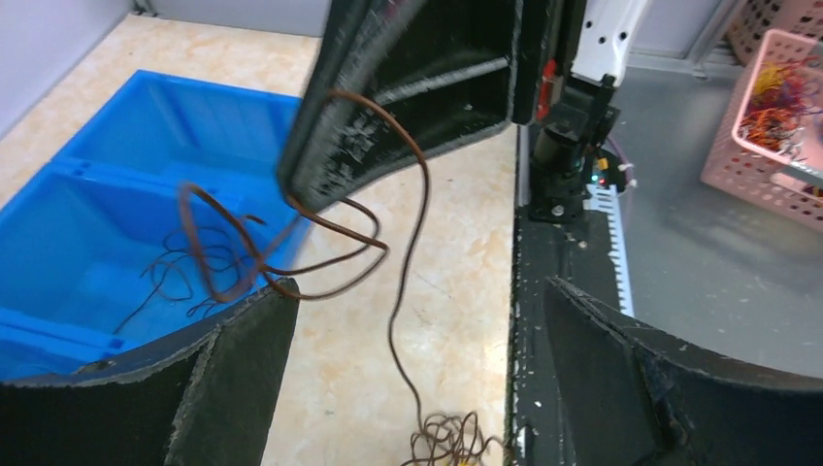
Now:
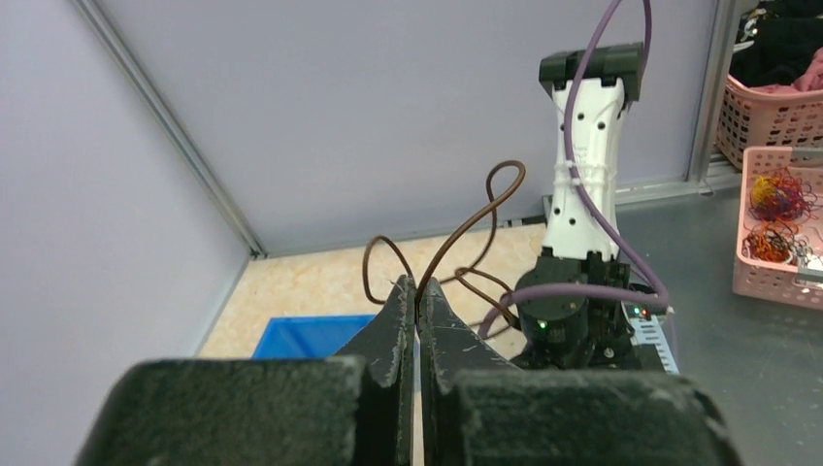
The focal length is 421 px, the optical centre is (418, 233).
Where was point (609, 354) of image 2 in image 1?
[558, 212]
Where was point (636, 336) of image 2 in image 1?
[590, 200]
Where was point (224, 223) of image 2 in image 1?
out of view
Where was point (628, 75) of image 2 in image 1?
moved
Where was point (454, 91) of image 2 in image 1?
out of view
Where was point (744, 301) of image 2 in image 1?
[708, 191]
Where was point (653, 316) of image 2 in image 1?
[612, 186]
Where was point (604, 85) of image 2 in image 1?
out of view
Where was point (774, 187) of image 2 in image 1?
[782, 80]
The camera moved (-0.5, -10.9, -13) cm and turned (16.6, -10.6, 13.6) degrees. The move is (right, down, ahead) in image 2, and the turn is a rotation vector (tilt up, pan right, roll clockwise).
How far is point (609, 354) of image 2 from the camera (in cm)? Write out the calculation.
Same point in image 1: (558, 212)
Lens distortion: small
Corrected for the turn = (558, 212) rotated by (-16.6, 10.6, -13.6) degrees = (659, 292)
Parallax in y = 292 - 354 = -62 px
Pixels from centre = 292 - 233 = 59 px
Depth = (focal length · move down - pixels from centre · move ahead) / parallax = (421 · (-10.9) - 59 · (-13)) / (-62) = (-4588.9 - (-767)) / (-62) = -3821.9 / (-62) = 61.6 cm
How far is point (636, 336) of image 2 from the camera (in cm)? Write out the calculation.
Same point in image 1: (590, 200)
Lens distortion: small
Corrected for the turn = (590, 200) rotated by (-16.6, 10.6, -13.6) degrees = (691, 271)
Parallax in y = 271 - 336 = -65 px
Pixels from centre = 271 - 233 = 38 px
Depth = (focal length · move down - pixels from centre · move ahead) / parallax = (421 · (-10.9) - 38 · (-13)) / (-65) = (-4588.9 - (-494)) / (-65) = -4094.9 / (-65) = 63.0 cm
